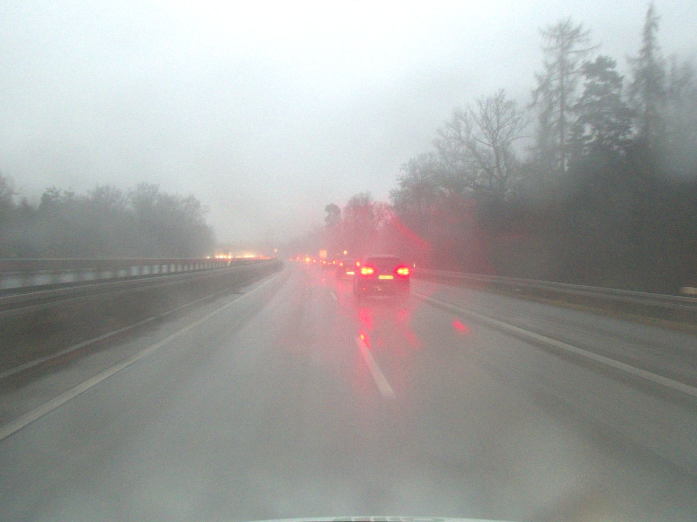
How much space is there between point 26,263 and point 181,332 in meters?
3.23

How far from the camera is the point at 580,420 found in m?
6.63

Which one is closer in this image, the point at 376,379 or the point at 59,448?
the point at 59,448

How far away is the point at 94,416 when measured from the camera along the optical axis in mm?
6501

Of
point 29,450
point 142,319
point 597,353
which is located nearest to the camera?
point 29,450

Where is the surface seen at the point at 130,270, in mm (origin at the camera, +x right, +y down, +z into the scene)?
(-5800, 247, 18705)

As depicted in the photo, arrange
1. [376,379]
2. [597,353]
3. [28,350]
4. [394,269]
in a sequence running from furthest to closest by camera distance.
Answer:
[394,269] > [597,353] > [28,350] > [376,379]

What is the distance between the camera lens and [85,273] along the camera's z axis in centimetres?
1477

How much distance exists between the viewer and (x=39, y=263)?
11.8 meters

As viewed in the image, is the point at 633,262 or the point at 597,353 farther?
the point at 633,262

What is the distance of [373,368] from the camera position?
9.65 metres

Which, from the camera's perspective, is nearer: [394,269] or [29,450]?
[29,450]

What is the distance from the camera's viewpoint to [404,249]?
23.5 m

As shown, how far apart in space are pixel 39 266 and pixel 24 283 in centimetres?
58

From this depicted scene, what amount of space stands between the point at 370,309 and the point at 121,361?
1399 cm

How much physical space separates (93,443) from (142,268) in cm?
1486

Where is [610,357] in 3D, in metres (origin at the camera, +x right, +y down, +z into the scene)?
(4.13, 1.46, 11.06)

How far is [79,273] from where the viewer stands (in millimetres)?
14827

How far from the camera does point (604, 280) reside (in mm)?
31080

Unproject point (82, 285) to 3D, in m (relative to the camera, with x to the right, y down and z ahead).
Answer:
(-5.60, 0.49, 14.81)

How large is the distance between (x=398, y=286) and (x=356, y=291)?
141 centimetres

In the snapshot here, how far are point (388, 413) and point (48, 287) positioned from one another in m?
8.90

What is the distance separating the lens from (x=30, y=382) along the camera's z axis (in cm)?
855
